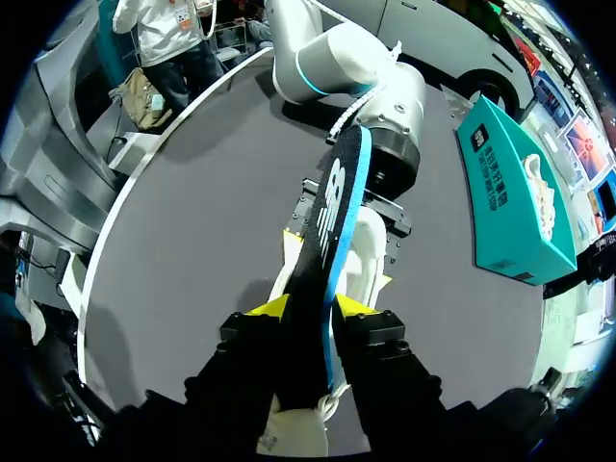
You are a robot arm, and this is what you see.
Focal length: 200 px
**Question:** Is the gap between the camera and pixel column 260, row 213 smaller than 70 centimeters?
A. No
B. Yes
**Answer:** B. Yes

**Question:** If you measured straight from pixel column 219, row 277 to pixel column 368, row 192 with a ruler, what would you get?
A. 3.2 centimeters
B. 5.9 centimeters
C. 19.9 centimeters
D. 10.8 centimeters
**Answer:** C. 19.9 centimeters

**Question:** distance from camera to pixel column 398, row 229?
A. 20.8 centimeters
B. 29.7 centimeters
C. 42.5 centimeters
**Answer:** A. 20.8 centimeters

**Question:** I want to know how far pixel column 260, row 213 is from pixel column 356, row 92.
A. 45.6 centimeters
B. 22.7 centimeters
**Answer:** B. 22.7 centimeters

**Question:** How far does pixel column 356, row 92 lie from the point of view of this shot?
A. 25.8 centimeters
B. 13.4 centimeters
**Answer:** A. 25.8 centimeters

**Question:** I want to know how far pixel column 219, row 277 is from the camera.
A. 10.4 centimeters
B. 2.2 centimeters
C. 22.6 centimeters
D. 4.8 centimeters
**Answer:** C. 22.6 centimeters

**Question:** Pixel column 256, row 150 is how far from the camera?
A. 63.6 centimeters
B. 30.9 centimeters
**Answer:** B. 30.9 centimeters

